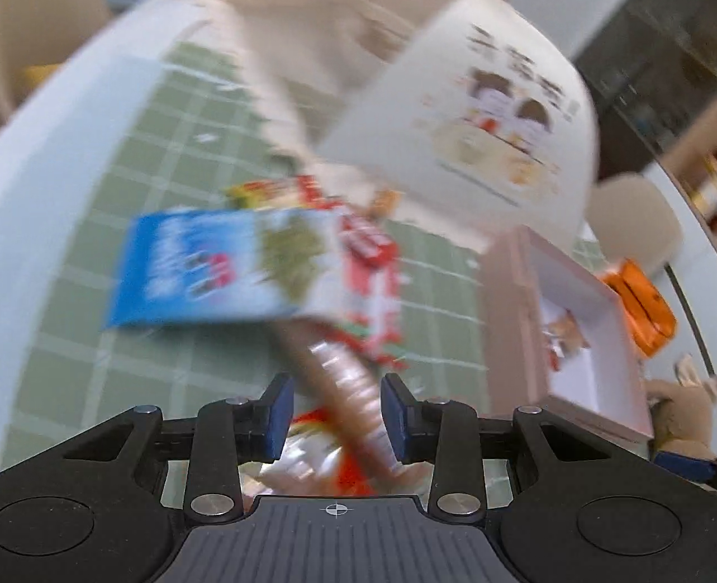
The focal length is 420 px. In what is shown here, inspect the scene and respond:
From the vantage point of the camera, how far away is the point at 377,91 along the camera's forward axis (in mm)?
373

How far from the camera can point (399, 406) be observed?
4.47 inches

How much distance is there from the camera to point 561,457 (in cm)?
7.8

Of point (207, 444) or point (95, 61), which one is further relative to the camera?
point (95, 61)

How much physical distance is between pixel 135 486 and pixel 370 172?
0.383 metres

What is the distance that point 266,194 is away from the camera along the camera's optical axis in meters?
0.315

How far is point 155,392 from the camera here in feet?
0.687

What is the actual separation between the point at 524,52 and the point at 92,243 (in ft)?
1.564

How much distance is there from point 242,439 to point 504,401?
27.6cm

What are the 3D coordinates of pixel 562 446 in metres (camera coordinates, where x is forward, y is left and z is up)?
(0.079, -0.045, -0.034)

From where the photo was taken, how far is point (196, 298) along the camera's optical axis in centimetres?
22.9

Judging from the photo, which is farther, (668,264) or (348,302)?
(668,264)

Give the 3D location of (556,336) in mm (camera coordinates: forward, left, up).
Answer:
(414, -214, -49)

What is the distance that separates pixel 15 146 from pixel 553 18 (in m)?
2.226

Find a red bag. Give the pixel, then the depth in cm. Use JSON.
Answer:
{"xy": [317, 461], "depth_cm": 23.3}

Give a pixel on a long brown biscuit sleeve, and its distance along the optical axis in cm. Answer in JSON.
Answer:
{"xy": [340, 383], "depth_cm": 24.5}

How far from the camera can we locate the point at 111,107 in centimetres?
30.5

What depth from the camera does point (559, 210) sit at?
0.479 m

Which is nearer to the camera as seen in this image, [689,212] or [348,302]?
[348,302]

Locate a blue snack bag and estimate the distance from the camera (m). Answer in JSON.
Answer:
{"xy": [200, 271], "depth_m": 0.237}

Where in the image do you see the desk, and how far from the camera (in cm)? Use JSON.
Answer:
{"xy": [71, 304], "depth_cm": 20.7}
